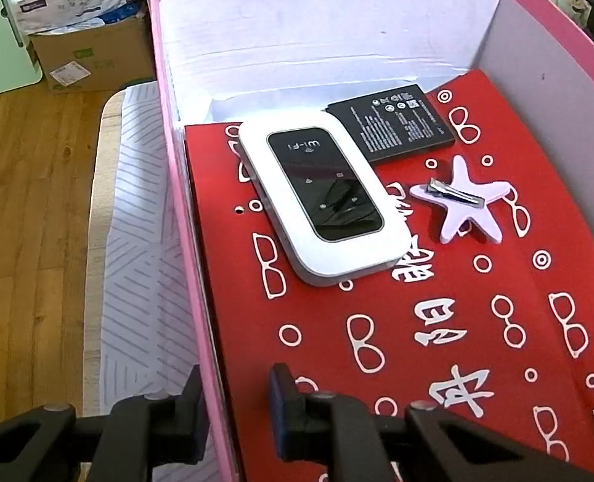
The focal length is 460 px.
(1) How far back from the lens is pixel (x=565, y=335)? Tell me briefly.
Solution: The z-distance from the camera to pixel (x=565, y=335) is 19.8 cm.
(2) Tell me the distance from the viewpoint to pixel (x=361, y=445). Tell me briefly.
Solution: The depth of pixel (x=361, y=445) is 7.5 cm.
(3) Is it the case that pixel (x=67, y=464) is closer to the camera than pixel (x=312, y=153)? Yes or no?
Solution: yes
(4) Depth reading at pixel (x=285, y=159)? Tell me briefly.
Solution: From the lens, pixel (x=285, y=159) is about 22.5 cm away.
